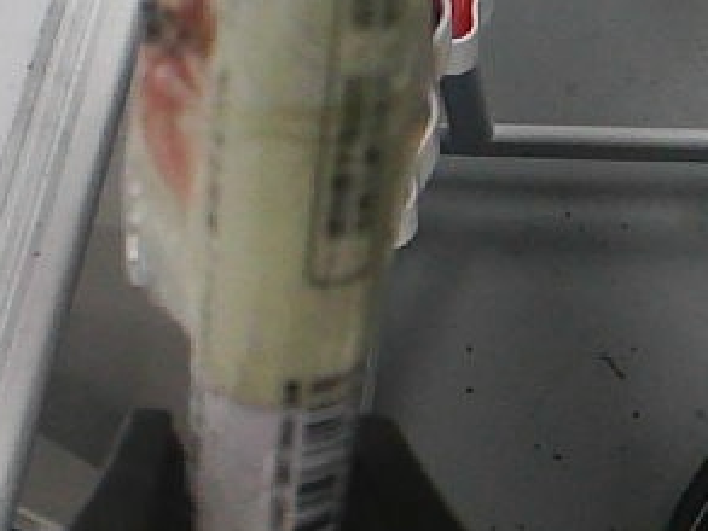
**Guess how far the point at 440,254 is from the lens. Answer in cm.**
121 centimetres

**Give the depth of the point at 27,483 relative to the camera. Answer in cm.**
23 centimetres

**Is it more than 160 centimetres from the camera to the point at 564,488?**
no

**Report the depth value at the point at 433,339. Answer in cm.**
117 centimetres

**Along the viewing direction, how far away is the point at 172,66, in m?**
0.10 metres

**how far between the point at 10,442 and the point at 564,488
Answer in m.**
0.93 metres

